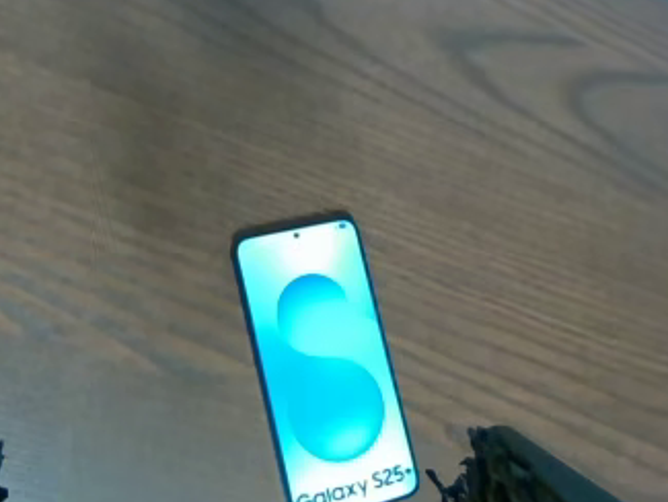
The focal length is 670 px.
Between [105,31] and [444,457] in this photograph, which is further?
[444,457]

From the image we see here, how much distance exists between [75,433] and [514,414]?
254mm

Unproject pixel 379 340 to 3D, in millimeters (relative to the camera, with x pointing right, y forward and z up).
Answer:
(24, 384, -50)

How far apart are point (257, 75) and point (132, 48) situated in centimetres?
7.5

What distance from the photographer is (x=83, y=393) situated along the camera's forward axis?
0.328 m

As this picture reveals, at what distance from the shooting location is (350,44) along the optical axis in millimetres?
419

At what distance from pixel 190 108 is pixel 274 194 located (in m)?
0.069

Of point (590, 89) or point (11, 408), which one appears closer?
point (11, 408)

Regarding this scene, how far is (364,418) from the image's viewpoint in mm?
373

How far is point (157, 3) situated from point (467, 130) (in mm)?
208

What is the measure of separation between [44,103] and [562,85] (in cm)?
33.7

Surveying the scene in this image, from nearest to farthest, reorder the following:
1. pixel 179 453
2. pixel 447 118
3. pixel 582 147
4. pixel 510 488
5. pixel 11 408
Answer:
pixel 510 488
pixel 11 408
pixel 179 453
pixel 447 118
pixel 582 147

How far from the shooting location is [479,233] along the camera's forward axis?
43.1cm

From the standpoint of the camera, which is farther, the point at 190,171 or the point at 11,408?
the point at 190,171

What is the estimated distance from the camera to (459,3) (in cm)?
45.5

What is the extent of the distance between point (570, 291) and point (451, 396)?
10.9 centimetres

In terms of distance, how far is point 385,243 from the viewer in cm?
40.5

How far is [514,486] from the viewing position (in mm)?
86

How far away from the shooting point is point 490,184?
1.444 ft

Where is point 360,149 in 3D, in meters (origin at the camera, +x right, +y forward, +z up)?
(0.015, 0.410, 0.062)

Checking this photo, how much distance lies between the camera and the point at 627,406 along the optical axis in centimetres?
45.0

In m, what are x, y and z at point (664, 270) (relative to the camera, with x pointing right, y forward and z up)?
(0.215, 0.479, -0.012)

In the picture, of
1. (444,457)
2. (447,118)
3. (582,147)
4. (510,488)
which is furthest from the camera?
(582,147)
